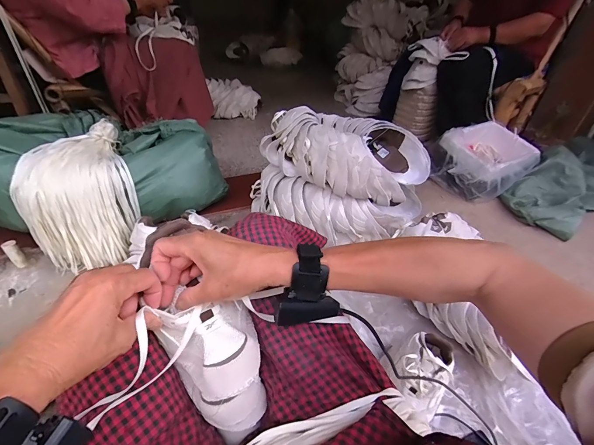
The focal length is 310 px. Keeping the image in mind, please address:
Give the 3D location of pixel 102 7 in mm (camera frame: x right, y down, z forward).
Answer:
(-613, -678, 982)

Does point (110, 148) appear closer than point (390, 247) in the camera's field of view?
No

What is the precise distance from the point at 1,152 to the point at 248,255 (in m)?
0.782

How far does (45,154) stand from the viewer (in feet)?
2.503

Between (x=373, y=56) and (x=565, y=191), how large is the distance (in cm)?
118.1

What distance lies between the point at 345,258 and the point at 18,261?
38.76 inches

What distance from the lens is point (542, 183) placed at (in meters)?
1.266

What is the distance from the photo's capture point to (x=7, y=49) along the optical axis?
40.30 inches

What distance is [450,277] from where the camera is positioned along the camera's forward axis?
28.8cm

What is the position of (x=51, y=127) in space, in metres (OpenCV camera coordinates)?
(-0.730, -0.283, 0.928)

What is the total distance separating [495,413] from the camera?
71.1 centimetres

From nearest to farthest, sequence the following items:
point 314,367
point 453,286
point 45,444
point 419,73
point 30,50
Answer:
point 45,444 < point 453,286 < point 314,367 < point 30,50 < point 419,73

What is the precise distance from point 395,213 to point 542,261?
55.8 centimetres

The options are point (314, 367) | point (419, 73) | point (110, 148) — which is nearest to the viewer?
point (314, 367)

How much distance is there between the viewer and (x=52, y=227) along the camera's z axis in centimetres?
77.1

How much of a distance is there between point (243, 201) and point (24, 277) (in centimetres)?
66.4

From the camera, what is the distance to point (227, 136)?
4.914ft

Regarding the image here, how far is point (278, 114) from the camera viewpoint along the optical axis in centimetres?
91.0

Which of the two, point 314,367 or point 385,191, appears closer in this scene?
point 314,367

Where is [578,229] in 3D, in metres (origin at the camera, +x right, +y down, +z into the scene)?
(1.020, 0.025, 1.131)

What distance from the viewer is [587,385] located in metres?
0.196

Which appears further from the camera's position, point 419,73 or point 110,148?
point 419,73

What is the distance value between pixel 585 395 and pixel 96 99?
57.84 inches
